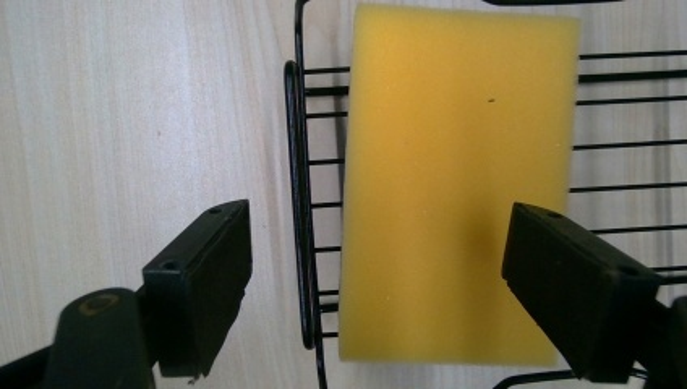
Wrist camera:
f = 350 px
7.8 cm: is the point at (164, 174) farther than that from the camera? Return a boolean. true
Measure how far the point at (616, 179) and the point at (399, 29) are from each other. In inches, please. about 5.9 in
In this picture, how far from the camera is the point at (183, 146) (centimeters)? about 17.1 cm
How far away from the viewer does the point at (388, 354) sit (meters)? about 0.113 m
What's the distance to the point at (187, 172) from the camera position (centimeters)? about 17.2 cm
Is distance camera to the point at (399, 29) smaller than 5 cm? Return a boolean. false
